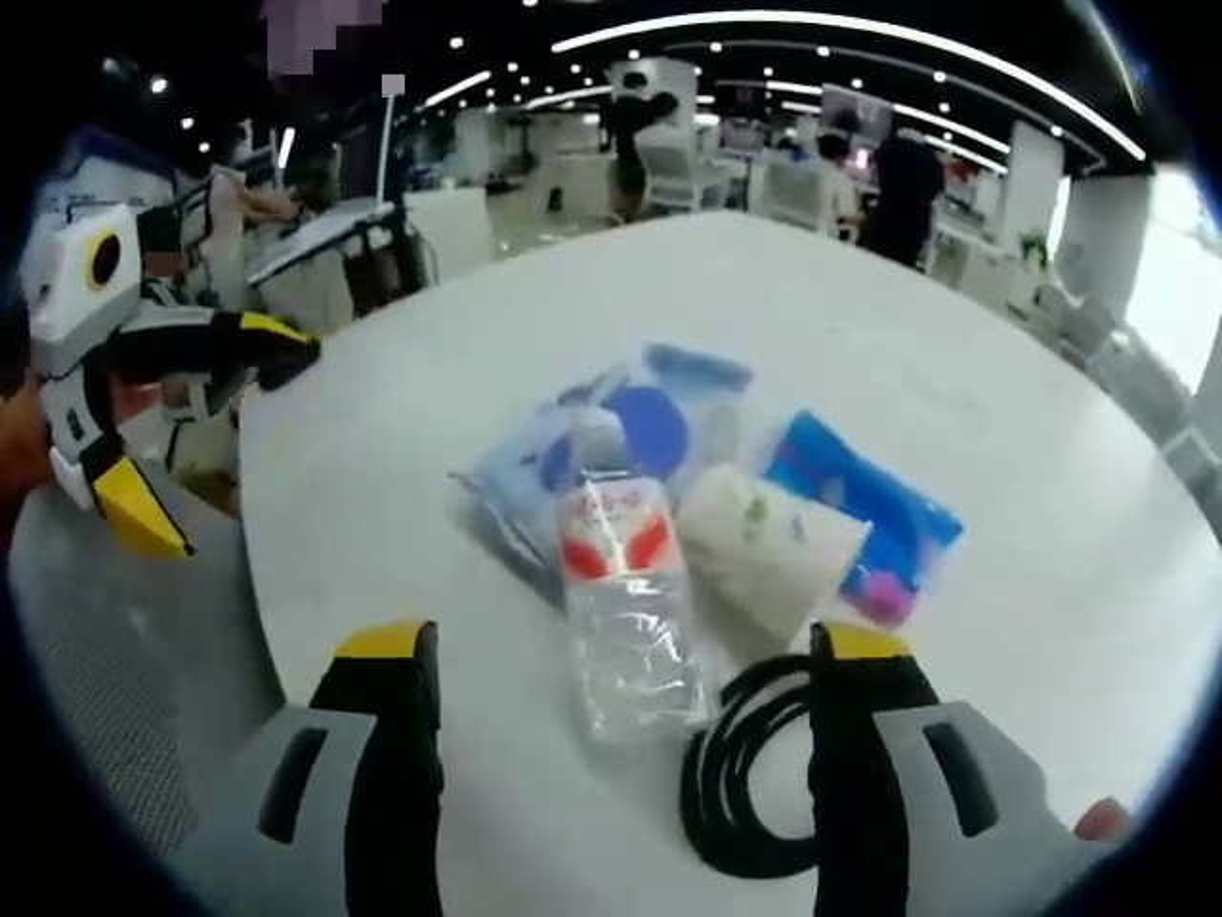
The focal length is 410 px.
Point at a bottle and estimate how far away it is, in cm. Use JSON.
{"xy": [646, 688], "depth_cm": 13.5}
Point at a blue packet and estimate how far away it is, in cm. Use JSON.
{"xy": [816, 467], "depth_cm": 22.5}
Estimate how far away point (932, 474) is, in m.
0.25
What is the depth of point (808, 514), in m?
0.16
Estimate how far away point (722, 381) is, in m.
0.30
